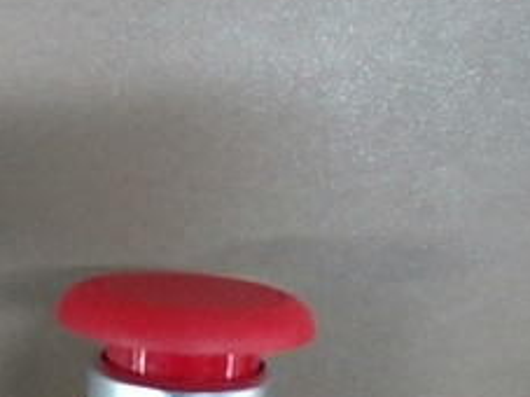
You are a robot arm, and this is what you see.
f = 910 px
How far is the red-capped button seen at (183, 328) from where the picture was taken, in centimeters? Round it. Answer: 12 centimeters
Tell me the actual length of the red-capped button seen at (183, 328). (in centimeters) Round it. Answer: 4 centimeters
